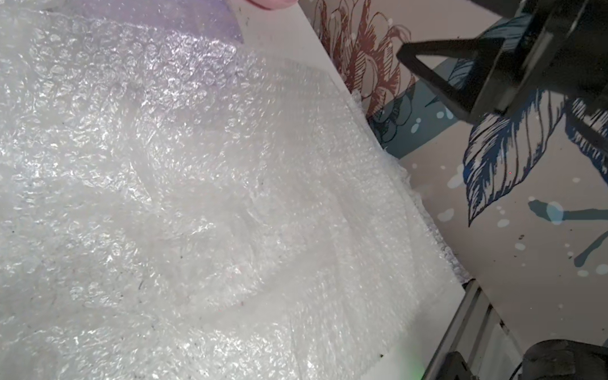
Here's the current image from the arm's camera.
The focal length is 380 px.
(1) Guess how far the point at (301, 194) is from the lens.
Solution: 424 millimeters
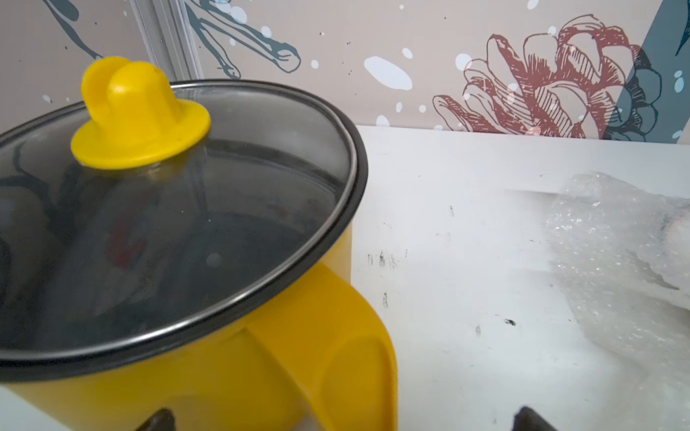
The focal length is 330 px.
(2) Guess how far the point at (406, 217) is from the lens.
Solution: 300 millimeters
